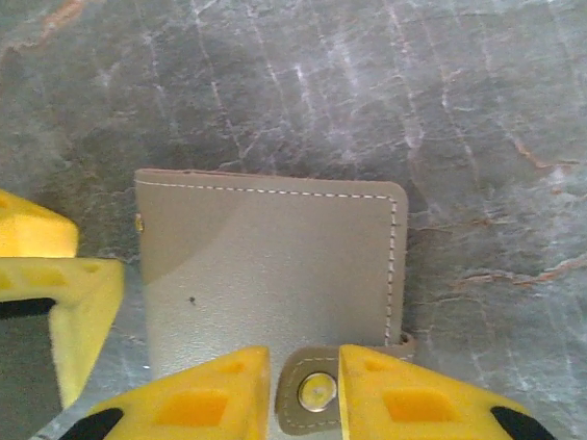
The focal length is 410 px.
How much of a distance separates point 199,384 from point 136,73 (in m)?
0.100

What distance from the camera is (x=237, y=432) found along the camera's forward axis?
0.059m

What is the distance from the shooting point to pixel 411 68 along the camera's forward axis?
0.333 feet

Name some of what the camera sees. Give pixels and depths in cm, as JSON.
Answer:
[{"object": "card holder", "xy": [268, 256], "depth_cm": 10.7}]

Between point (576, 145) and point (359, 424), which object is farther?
point (576, 145)

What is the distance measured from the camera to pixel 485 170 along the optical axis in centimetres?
10.1

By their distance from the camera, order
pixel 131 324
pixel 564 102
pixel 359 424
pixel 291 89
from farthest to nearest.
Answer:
pixel 131 324
pixel 291 89
pixel 564 102
pixel 359 424

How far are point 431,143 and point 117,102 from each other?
10.1 centimetres

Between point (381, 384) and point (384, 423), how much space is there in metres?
0.012

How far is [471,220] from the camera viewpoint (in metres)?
0.105

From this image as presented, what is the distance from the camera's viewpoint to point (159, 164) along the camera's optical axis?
0.134 meters

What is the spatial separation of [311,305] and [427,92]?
62 mm

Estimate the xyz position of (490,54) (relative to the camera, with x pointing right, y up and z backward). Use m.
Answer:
(0.047, 0.040, -0.095)

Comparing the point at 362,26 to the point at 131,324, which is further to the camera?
the point at 131,324

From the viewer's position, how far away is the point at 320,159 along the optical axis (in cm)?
11.5

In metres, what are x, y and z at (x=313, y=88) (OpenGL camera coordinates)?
(0.006, 0.036, -0.111)

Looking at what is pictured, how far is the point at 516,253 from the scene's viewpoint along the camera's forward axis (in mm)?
103

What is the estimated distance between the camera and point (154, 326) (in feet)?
0.422
